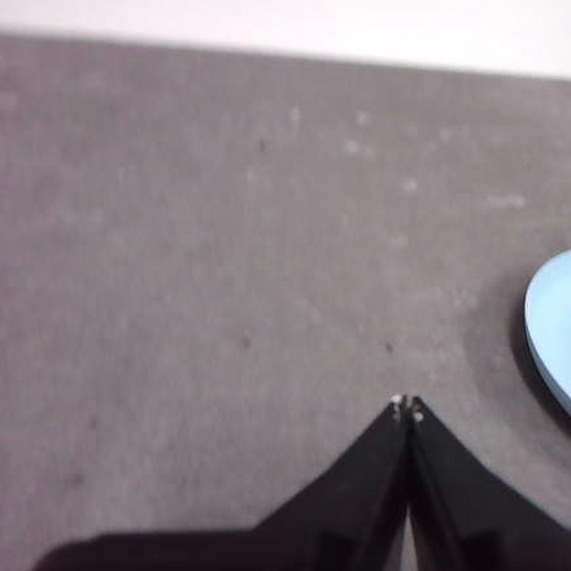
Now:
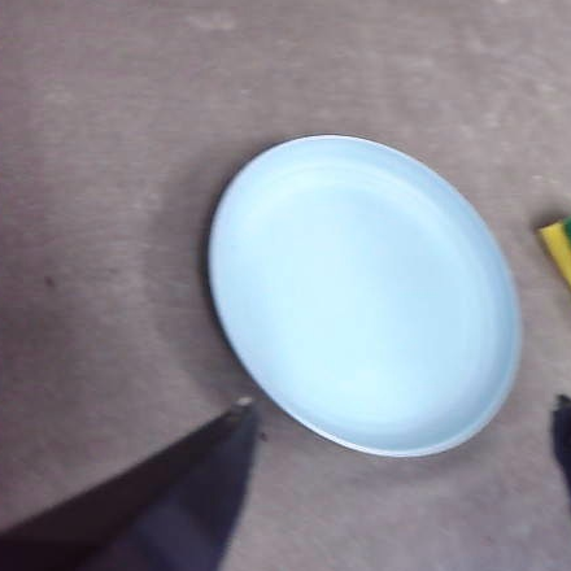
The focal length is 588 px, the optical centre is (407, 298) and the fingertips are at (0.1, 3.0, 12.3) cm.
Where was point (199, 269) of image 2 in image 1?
[512, 346]
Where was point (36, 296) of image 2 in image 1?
[379, 355]
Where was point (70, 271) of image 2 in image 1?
[405, 340]
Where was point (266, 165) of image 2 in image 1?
[565, 264]
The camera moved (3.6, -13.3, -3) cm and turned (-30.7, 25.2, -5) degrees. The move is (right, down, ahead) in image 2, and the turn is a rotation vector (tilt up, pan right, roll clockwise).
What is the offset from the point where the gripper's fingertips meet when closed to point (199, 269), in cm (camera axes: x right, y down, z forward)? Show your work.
Match in image 1: (512, 346)
Lens distortion: small
Without the rotation = (512, 346) rotated by (30.7, -25.2, 5) degrees = (249, 1)
Disparity in y = 1 - 269 = -268 px
Pixels from centre = 1 - 298 = -297 px
Depth = (focal length * move down - pixels from centre * move ahead) / disparity = (588 * (-13.3) - (-297) * (-3)) / (-268) = (-7820.4 - 891) / (-268) = -8711.4 / (-268) = 32.5 cm
Right of the camera = (x - centre x) * depth / focal length = (199 - 407) * 32.5 / 588 = -11.5 cm
Down from the camera = (y - centre y) * depth / focal length = (269 - 298) * 32.5 / 588 = -1.6 cm
From the fingertips = (right, down, depth) - fingertips = (-11.5, -1.6, 32.5) - (0.1, 3.0, 12.3) = (-11.6, -4.6, 20.2) cm
Between the fingers? no
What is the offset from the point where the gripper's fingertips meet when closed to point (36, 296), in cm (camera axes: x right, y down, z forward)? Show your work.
Match in image 1: (379, 355)
Lens distortion: small
Without the rotation = (379, 355) rotated by (30.7, -25.2, 5) degrees = (78, -18)
Disparity in y = -18 - 296 = -314 px
Pixels from centre = -18 - 298 = -316 px
Depth = (focal length * move down - pixels from centre * move ahead) / disparity = (588 * (-13.3) - (-316) * (-3)) / (-314) = (-7820.4 - 948) / (-314) = -8768.4 / (-314) = 27.9 cm
Right of the camera ≈ -17.4 cm
Down from the camera ≈ -0.1 cm
From the fingertips = (right, down, depth) - fingertips = (-17.4, -0.1, 27.9) - (0.1, 3.0, 12.3) = (-17.5, -3.1, 15.6) cm
Between the fingers? no
